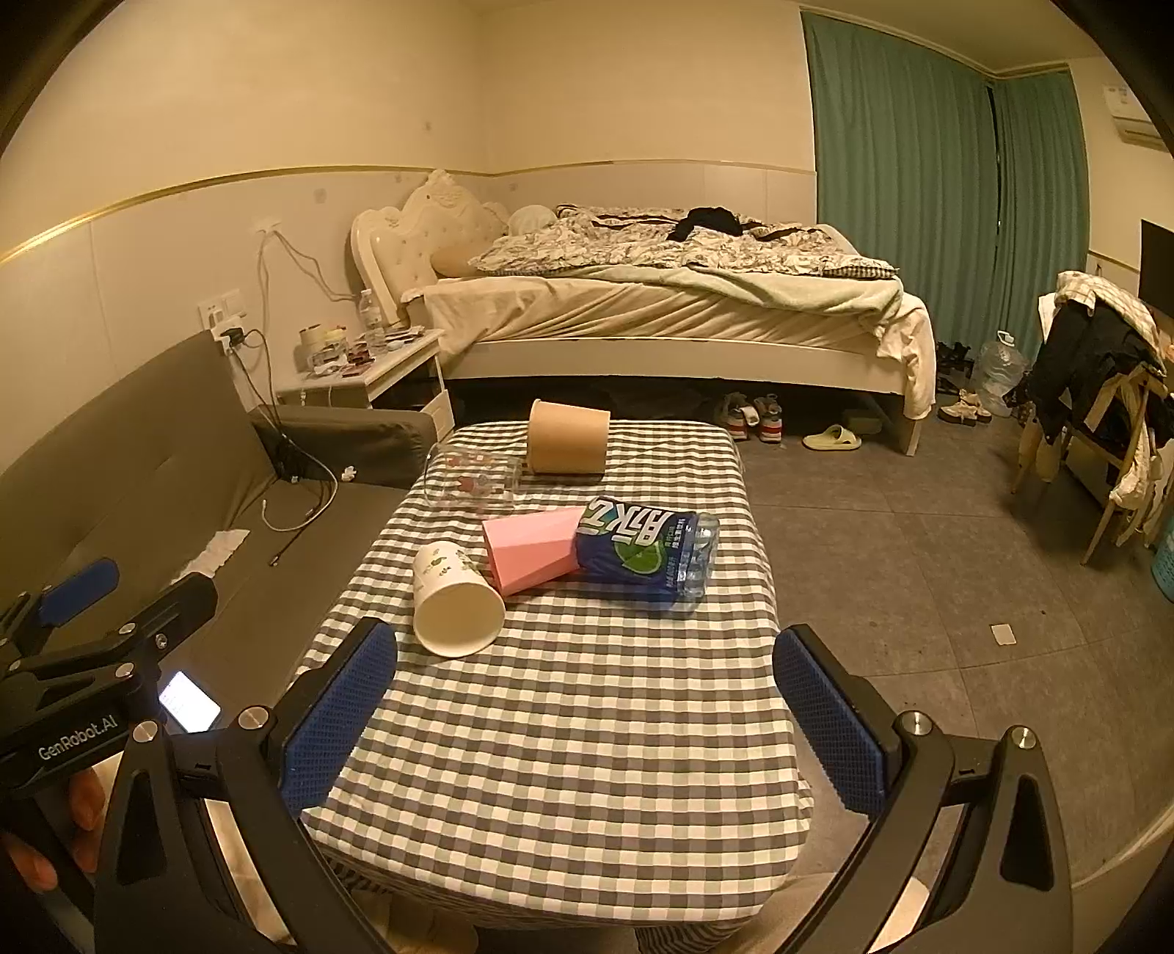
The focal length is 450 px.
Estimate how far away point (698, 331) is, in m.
1.40
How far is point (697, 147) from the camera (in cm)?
211.9
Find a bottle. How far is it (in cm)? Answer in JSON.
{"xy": [368, 306], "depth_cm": 113.8}
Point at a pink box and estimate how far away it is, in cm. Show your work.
Location: (532, 548)
Endpoints: (489, 559), (573, 544)
Span in pixels = √((573 − 489)² + (559 − 544)²) = 85 px
True span ≈ 7.1 cm
Distance = focal length × true span / span in pixels = 450 × 7.1 / 85 = 37.6 cm
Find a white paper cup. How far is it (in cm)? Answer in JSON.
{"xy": [458, 607], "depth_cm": 31.8}
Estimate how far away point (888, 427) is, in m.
1.56
